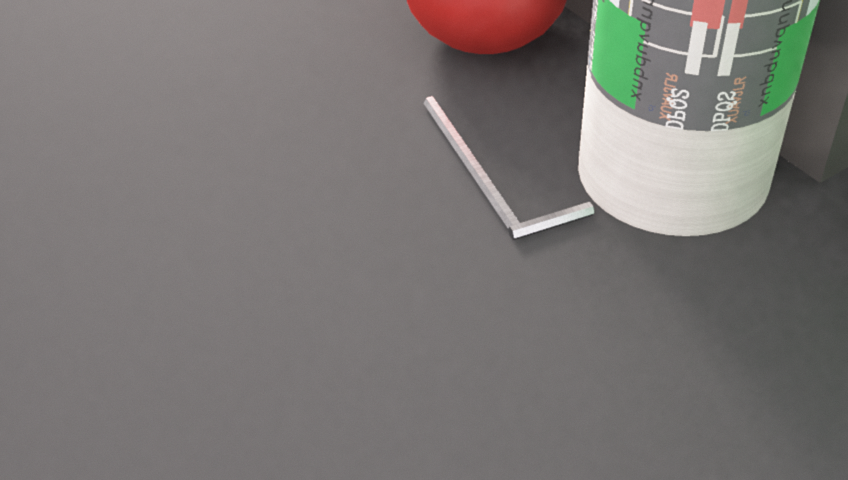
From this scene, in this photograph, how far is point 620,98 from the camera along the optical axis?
298mm

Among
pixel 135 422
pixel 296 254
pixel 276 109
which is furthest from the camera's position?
pixel 276 109

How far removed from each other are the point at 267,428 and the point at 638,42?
140mm

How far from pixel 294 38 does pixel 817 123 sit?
189 mm

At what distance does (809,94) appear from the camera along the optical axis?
0.32 meters

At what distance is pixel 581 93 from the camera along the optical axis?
1.220ft

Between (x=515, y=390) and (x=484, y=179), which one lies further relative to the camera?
(x=484, y=179)

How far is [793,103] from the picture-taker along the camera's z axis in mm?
330

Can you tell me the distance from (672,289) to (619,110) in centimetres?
5.3

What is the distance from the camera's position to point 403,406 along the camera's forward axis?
27.9 centimetres

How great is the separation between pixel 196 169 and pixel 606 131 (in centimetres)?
13.3

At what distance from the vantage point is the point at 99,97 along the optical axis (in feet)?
1.24

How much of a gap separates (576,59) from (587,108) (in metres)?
0.07

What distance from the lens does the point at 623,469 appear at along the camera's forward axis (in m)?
0.26

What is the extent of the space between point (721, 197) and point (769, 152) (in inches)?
0.73

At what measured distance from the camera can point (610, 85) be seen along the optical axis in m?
0.30

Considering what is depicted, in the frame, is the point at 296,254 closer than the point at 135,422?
No

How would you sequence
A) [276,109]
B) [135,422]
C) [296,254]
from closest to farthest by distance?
[135,422]
[296,254]
[276,109]

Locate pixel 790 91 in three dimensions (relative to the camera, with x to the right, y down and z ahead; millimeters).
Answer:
(102, -41, 297)

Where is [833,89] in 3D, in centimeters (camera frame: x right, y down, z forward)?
(12.0, -4.4, 31.4)

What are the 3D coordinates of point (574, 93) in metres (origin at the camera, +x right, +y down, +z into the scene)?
(0.052, -0.051, 0.372)

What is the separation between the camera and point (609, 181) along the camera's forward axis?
1.051ft
